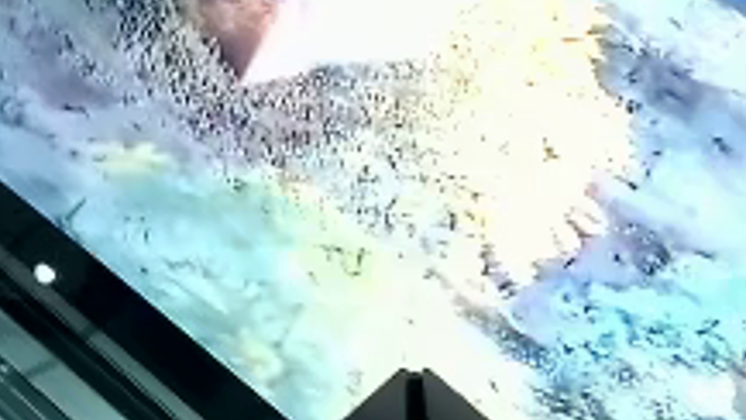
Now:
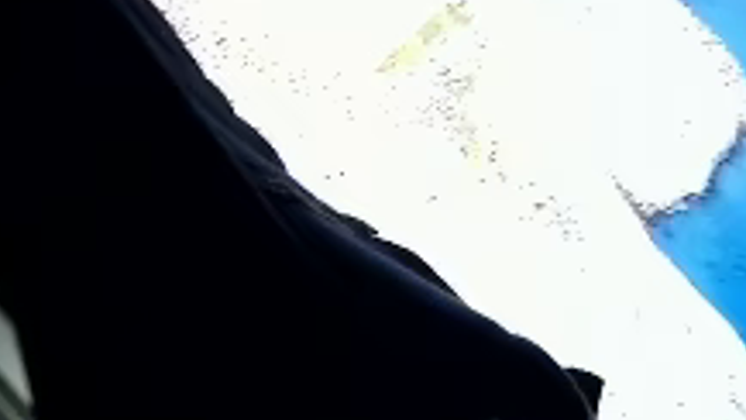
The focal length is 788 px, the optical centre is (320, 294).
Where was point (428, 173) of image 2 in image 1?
[554, 157]
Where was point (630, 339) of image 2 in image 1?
out of view
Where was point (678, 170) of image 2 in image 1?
out of view
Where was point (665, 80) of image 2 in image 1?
out of view
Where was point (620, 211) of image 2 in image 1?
out of view
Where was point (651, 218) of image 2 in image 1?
out of view
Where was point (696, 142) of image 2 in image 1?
out of view
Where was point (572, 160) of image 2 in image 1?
out of view
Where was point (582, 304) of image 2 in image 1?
out of view
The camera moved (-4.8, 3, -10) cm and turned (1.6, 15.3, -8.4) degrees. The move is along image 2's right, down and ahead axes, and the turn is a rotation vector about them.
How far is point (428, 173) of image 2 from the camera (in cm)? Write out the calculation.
In image 1: (554, 157)
Lens distortion: small
With the camera's turn undone = (554, 157) rotated by (-1.6, -15.3, 8.4) degrees = (352, 204)
Shift in x = 352 - 428 = -76 px
Pixels from centre = 352 - 320 = 32 px
Depth = (focal length * move right - pixels from centre * move ahead) / shift = (788 * (-4.8) - 32 * (-10)) / (-76) = (-3782.4 - (-320)) / (-76) = -3462.4 / (-76) = 45.6 cm
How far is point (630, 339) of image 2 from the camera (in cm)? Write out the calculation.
In image 1: out of view, so can't triangulate
Depth: about 46.6 cm
